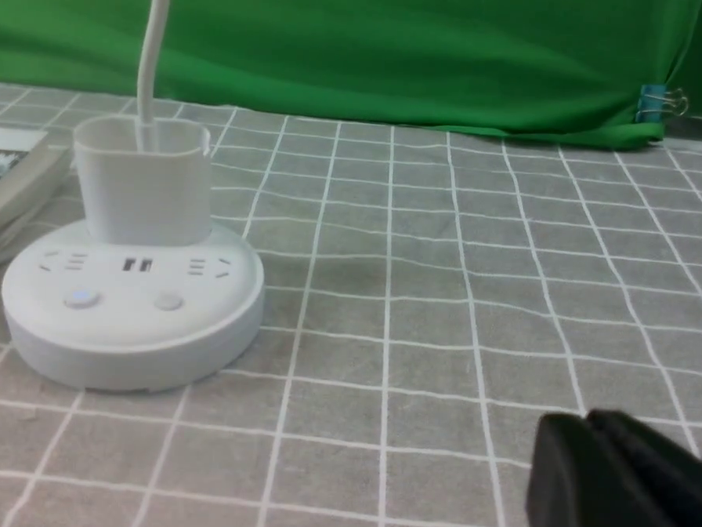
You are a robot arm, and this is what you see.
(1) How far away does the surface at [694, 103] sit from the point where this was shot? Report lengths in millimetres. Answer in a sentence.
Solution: The surface at [694, 103] has a depth from the camera of 657 millimetres.
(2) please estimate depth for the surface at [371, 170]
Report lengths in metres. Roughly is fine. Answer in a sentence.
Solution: Looking through the camera, the surface at [371, 170] is about 0.55 metres away.
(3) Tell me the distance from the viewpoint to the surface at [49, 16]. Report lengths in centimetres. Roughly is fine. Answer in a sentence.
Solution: The surface at [49, 16] sits 61 centimetres from the camera.
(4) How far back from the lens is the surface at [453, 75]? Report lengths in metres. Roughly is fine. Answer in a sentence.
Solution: The camera sees the surface at [453, 75] at a depth of 0.62 metres.
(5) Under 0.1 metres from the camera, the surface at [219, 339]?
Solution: No.
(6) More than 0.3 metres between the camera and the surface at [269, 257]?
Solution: Yes.
